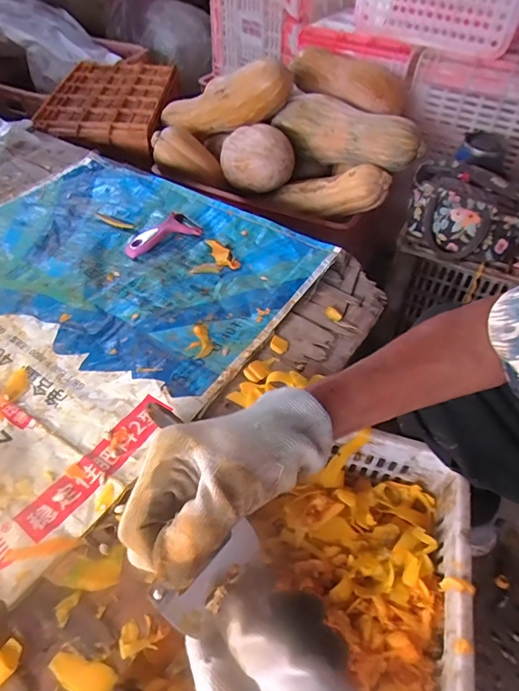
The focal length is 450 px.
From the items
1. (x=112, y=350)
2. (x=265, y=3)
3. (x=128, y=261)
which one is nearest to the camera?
(x=112, y=350)

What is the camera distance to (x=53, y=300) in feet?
2.06

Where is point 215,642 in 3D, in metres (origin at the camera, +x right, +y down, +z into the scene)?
(-0.021, 0.145, 0.219)

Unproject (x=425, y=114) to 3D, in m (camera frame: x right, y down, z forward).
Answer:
(0.376, -0.522, 1.008)

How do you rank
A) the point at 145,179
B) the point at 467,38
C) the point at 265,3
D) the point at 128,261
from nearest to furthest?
the point at 128,261 < the point at 145,179 < the point at 467,38 < the point at 265,3

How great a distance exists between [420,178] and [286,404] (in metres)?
0.75

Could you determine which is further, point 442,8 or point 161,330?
point 442,8

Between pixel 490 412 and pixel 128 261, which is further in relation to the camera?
pixel 128 261

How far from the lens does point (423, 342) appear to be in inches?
13.20

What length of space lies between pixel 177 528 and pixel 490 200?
0.81 metres

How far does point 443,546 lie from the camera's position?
0.54 metres

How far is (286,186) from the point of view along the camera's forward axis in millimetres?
955

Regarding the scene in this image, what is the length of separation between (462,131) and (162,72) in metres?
0.83

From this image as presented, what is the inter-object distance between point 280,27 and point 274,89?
0.44m

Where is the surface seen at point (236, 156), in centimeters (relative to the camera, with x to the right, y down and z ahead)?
(-4.5, -37.4, 89.1)

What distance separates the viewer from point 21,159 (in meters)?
0.92

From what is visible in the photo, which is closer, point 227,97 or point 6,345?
point 6,345

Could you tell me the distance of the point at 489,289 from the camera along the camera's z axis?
2.804 ft

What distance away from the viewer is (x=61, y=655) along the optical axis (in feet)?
1.22

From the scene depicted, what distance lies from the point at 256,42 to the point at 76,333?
1.08 metres

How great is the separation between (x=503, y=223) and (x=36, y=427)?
0.80 m

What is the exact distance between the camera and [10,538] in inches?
16.81

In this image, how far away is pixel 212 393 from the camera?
0.54m
